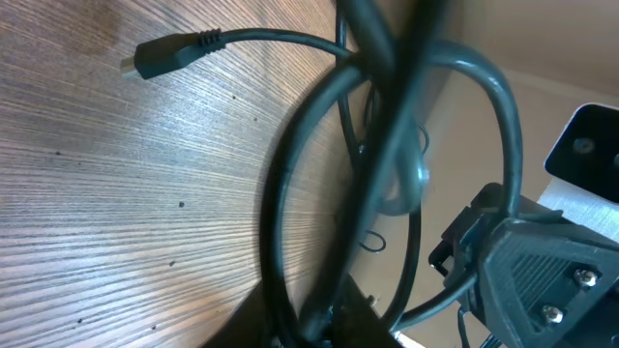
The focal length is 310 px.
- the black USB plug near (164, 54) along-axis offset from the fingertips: 9.7 cm.
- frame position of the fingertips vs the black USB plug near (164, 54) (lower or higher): Lower.
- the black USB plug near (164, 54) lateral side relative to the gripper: Left.
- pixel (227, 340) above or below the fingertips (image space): Below.
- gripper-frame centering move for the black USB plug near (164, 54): 7.3 cm to the left, then 5.8 cm up.
